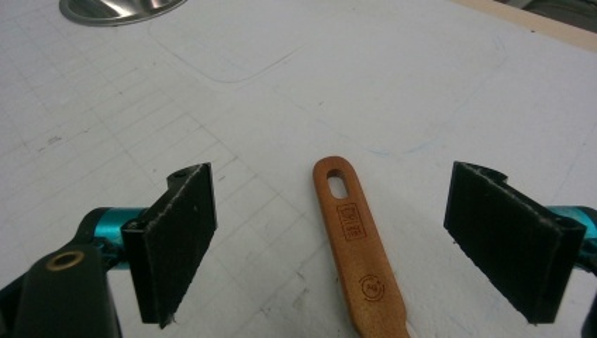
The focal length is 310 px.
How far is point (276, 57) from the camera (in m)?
0.253
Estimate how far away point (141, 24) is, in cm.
29.4
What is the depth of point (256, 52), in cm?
25.8
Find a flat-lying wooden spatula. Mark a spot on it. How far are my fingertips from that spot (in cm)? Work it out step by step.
Where the fingertips would meet: pixel (322, 186), depth ~ 11.2 cm
Flat-lying wooden spatula: pixel (369, 286), depth ~ 13.6 cm
Ahead = object depth - fingertip depth = 13.6 - 11.2 = 2.4 cm
Right of the fingertips ~ 2.3 cm
Down from the fingertips ~ 4.6 cm
Straight-line distance = sqrt(ahead**2 + right**2 + down**2) = sqrt(2.4**2 + 2.3**2 + 4.6**2) = 5.7 cm
